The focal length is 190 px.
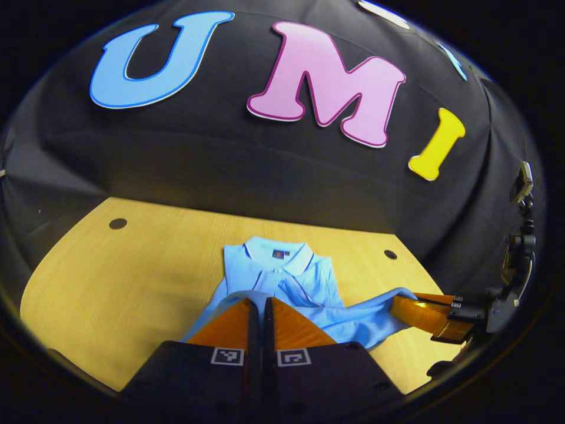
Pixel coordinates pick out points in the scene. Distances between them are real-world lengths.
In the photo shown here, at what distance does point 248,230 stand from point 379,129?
0.441 meters

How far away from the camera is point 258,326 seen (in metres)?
0.094

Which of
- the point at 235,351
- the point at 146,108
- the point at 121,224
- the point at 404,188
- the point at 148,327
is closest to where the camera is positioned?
the point at 235,351

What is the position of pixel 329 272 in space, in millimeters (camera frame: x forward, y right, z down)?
(393, 105, 151)

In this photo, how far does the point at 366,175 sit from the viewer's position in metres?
0.460

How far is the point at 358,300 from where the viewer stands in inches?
13.41

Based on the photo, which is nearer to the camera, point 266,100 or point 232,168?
point 266,100

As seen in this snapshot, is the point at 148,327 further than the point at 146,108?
No

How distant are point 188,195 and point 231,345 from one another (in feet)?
1.493

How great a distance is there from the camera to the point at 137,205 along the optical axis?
439 millimetres

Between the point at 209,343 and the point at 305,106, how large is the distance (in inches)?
16.24

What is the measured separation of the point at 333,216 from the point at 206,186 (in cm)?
36.5

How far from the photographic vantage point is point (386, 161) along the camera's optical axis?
1.439 feet

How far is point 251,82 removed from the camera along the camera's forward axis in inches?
10.70

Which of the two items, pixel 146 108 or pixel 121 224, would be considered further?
pixel 121 224

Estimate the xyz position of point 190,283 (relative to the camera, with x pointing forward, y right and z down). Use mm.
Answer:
(291, -162, 146)

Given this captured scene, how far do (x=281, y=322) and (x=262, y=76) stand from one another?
0.403 m

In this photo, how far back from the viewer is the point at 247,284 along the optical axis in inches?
12.52

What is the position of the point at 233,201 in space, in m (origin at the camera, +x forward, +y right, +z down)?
(0.481, -0.127, -0.031)

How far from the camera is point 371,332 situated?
141 millimetres

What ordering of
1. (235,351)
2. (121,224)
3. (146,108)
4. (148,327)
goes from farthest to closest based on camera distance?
1. (121,224)
2. (146,108)
3. (148,327)
4. (235,351)

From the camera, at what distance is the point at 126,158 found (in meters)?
0.324

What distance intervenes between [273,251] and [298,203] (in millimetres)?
163
